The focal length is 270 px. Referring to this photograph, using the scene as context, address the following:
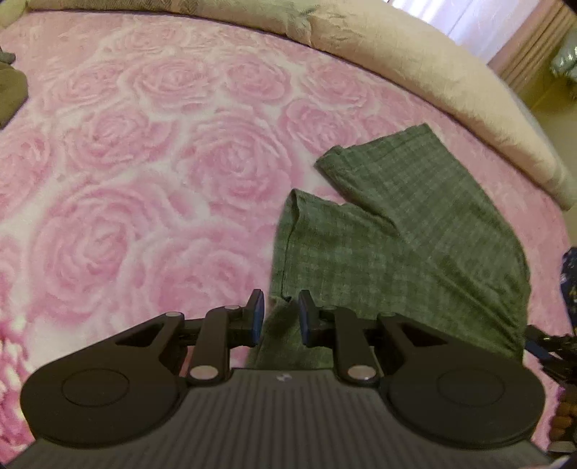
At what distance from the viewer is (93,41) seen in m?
0.278

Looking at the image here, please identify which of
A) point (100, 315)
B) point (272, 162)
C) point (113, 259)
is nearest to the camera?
point (100, 315)

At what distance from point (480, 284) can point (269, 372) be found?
30.8cm

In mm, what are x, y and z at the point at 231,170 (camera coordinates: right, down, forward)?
(-46, -55, 236)

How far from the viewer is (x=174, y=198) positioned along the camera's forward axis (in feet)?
0.672

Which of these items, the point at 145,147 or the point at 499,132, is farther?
the point at 499,132

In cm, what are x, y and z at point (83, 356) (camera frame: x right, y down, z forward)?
(-5.7, 3.5, 5.5)

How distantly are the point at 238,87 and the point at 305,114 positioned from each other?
0.090m

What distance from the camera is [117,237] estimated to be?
17.4 cm

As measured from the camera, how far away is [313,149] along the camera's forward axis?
28.7cm

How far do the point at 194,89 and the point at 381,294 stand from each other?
295 mm

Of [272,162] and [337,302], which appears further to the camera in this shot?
[272,162]

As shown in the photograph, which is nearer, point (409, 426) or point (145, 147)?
point (409, 426)

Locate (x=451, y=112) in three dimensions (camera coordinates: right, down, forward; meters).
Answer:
(0.368, -0.261, 0.469)

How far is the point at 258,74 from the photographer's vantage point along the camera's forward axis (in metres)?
0.325

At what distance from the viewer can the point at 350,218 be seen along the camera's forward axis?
9.73 inches

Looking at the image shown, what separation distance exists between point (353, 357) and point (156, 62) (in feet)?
1.275

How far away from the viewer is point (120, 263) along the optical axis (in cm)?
16.7

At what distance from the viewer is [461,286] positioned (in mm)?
252

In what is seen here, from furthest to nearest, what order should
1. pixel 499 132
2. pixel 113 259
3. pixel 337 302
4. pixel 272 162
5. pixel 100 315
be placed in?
pixel 499 132 > pixel 272 162 > pixel 337 302 > pixel 113 259 > pixel 100 315

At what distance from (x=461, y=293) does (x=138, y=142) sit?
36.4cm

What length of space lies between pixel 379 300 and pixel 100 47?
19.82 inches

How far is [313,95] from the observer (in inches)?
13.41
